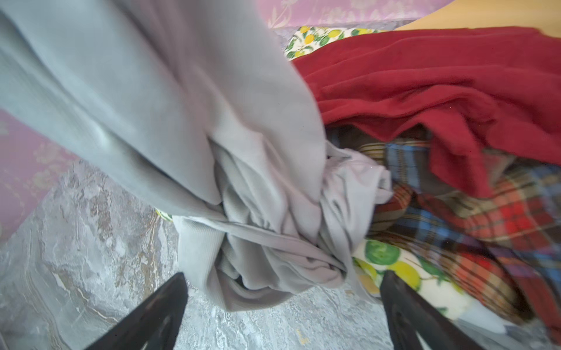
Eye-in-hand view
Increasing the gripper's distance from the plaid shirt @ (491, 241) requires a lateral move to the left.
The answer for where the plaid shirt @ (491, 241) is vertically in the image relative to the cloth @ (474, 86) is down.
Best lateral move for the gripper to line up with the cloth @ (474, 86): right.
